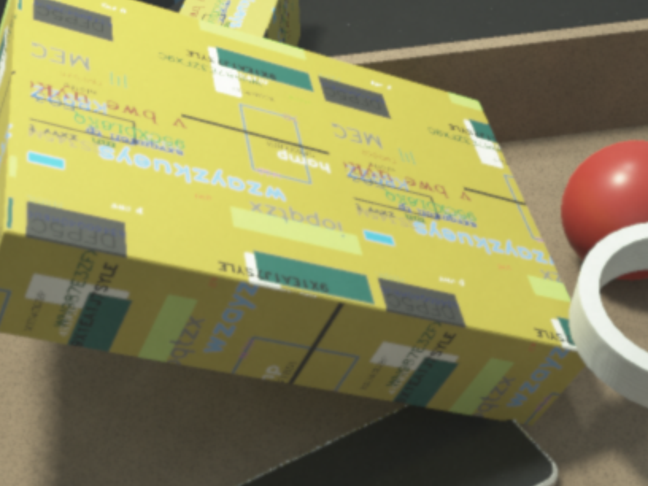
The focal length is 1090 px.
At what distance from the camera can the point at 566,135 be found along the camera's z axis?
72.0cm

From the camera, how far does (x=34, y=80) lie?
1.565ft

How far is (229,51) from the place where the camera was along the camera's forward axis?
570 mm

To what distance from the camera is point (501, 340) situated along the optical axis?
0.493 metres

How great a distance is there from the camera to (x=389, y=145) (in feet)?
1.870

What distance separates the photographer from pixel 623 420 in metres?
0.544

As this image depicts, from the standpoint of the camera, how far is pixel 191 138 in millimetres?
496
